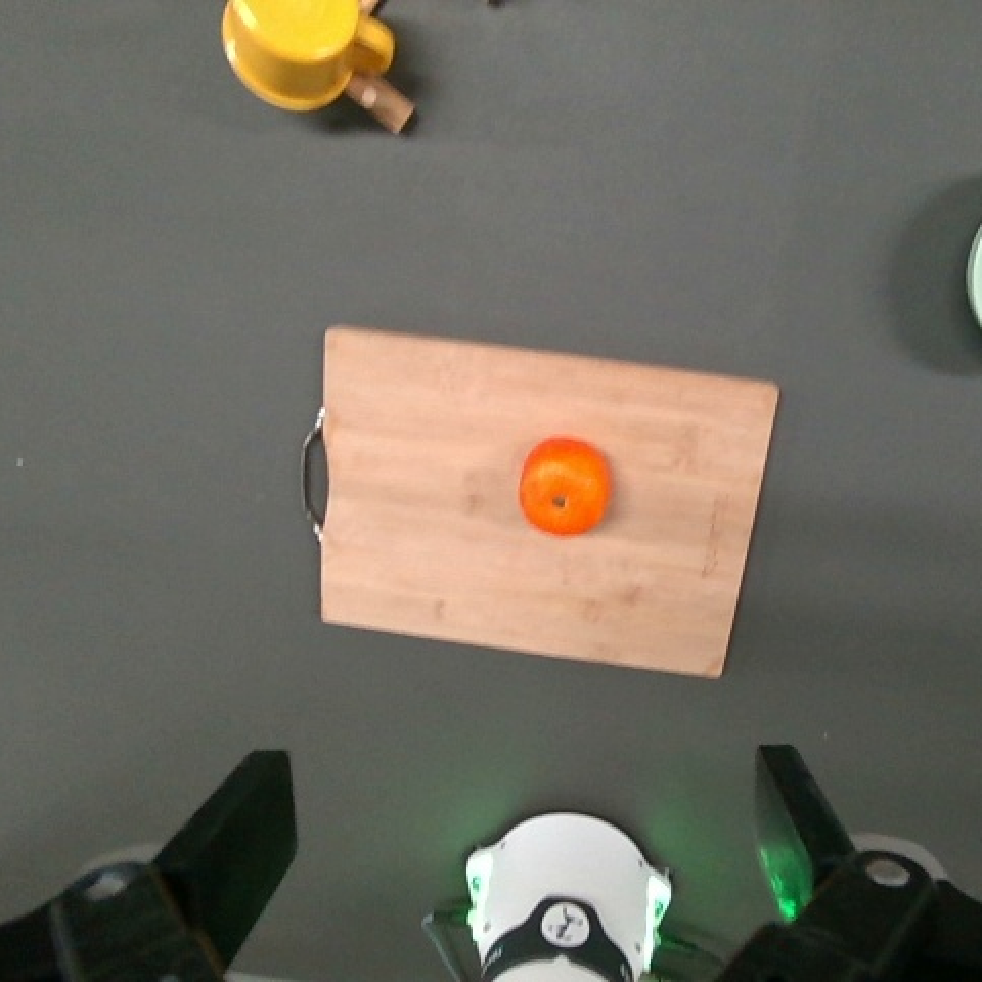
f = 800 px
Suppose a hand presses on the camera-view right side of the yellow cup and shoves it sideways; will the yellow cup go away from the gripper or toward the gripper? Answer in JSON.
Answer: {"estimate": "away from the gripper"}
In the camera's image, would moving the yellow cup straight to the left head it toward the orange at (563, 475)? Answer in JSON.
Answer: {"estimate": "no"}
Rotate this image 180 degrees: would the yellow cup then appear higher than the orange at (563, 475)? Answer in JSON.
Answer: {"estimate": "no"}
